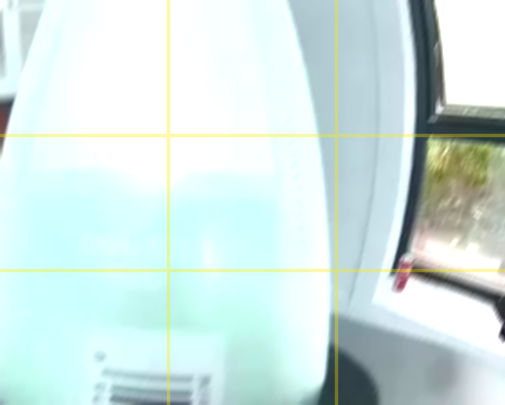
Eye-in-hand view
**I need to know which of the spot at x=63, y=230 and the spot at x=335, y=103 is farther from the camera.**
The spot at x=335, y=103

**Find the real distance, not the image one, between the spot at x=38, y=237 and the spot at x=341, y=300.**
1.431 m

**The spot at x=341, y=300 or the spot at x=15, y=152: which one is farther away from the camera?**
The spot at x=341, y=300

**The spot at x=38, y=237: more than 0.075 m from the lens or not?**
No

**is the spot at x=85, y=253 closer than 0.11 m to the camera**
Yes

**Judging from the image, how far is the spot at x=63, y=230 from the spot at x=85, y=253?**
0.008 m

